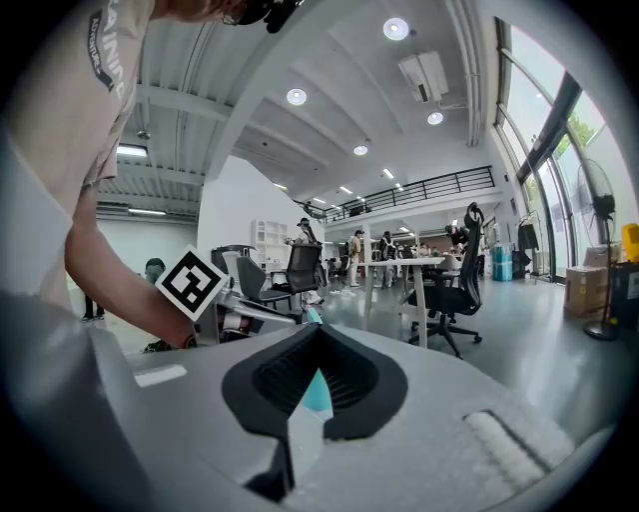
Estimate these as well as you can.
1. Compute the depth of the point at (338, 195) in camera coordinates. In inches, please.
348.5 in.
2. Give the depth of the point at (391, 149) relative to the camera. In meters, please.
5.266 m.
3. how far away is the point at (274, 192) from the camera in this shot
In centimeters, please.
413.6 cm.
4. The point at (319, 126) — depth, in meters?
4.804 m.
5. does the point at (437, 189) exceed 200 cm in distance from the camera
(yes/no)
Yes.
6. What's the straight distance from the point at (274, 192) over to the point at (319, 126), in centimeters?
340.5 cm.
